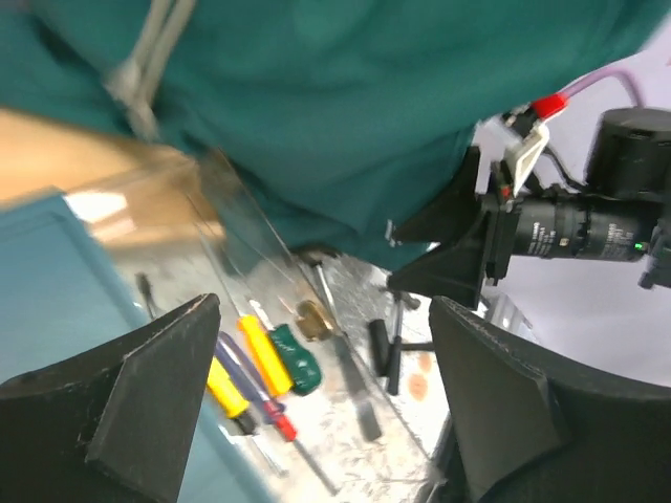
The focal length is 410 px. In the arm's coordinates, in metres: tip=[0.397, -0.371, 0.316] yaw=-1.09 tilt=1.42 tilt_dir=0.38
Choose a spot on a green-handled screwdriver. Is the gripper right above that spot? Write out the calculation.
Green-handled screwdriver: pixel (301, 366)
Going straight down, the gripper lands at: (136, 407)
Offset right in the picture ≈ 0.097 m
Offset up in the picture ≈ 0.028 m
Picture right, in the arm's axes = (cos(yaw), sin(yaw)) = (cos(-1.09), sin(-1.09)) = (0.462, -0.887)
Picture up, in the arm's axes = (-sin(yaw), cos(yaw)) = (0.887, 0.462)
Move = offset right · picture right + offset up · picture up = 0.097 · (0.462, -0.887) + 0.028 · (0.887, 0.462) = (0.070, -0.073) m
Goal = tip + move = (0.397, -0.371) + (0.070, -0.073) = (0.467, -0.444) m
Distance to move = √(0.070² + (-0.073)²) = 0.101 m
Lined up (within 0.02 m)? 0.101 ≥ 0.02, so no
